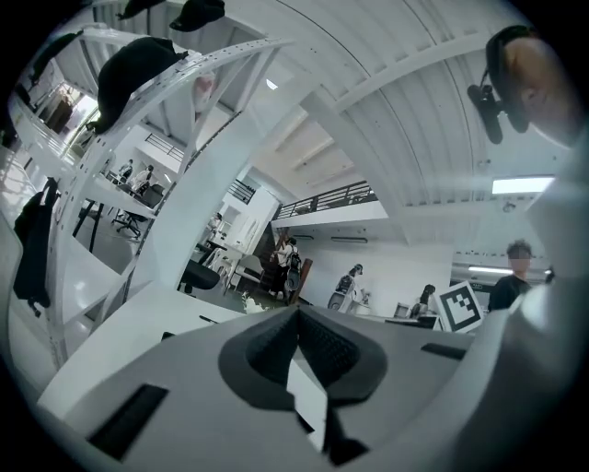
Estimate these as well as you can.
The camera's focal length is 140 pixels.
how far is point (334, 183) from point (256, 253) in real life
Just about 14.8 feet.
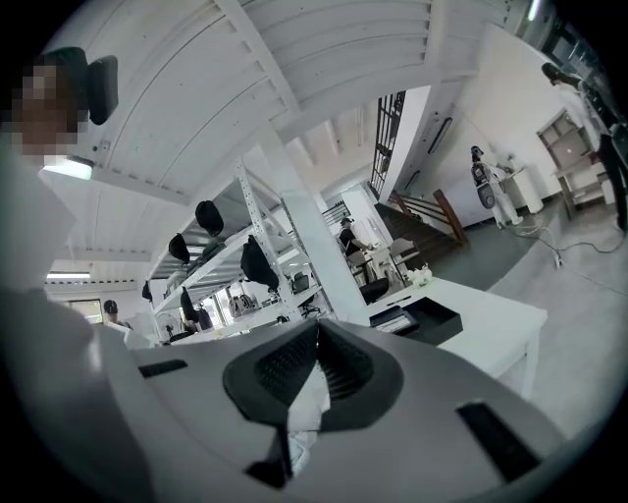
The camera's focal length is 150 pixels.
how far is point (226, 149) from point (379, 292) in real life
Just about 7.8 feet.
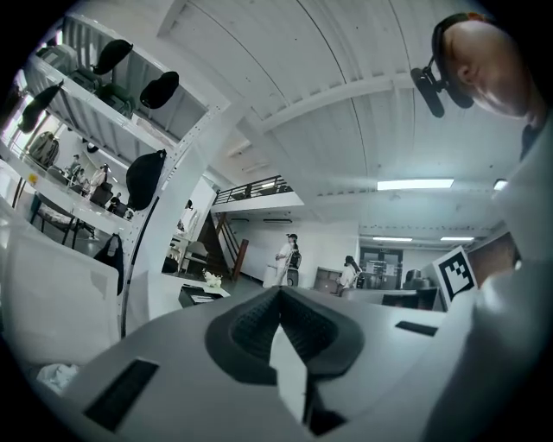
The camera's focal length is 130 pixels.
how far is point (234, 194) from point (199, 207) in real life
Just about 9.3 feet.
